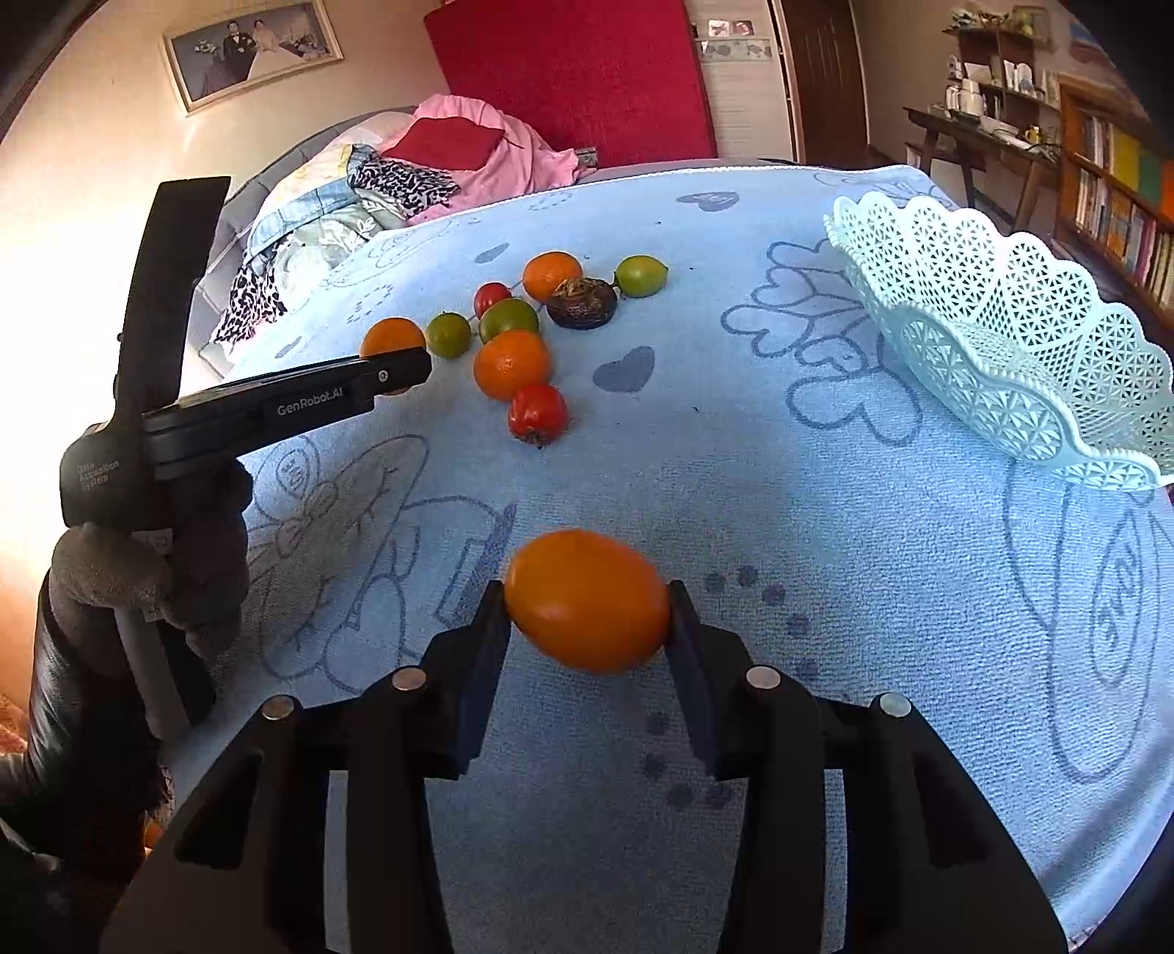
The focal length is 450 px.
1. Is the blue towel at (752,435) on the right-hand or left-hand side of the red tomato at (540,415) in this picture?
right
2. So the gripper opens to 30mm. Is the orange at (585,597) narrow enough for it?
No
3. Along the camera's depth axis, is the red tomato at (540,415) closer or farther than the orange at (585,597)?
farther
